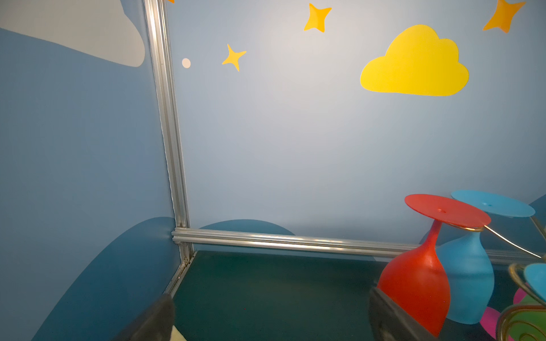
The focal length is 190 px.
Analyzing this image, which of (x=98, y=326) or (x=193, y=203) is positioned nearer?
(x=98, y=326)

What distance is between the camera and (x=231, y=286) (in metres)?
0.48

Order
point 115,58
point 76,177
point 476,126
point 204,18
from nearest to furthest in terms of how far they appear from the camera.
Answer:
1. point 76,177
2. point 115,58
3. point 204,18
4. point 476,126

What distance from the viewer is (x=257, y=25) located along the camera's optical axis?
1.499ft

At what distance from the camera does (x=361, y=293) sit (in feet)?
1.62

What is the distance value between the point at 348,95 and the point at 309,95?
0.10 m

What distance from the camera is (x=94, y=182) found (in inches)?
13.06

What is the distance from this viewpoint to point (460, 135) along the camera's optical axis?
51.8 centimetres

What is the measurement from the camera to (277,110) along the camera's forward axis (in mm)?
503

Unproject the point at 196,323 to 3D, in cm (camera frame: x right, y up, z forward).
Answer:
(-17.0, -31.5, 39.4)

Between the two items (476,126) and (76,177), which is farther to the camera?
(476,126)

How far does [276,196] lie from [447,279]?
0.39 m

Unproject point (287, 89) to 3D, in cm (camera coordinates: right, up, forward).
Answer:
(3.5, 18.1, 49.1)

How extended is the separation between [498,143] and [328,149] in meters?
0.44

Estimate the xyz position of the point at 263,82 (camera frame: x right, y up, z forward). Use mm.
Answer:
(-24, 196, 486)

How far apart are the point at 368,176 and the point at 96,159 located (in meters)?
0.62

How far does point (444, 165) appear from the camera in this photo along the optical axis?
54.1cm

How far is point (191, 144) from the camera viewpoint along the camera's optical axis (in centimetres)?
52.7

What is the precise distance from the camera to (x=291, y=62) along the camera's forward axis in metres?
0.48

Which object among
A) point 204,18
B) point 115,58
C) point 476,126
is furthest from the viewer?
point 476,126

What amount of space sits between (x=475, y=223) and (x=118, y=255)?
21.83 inches

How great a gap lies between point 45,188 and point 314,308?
0.55m
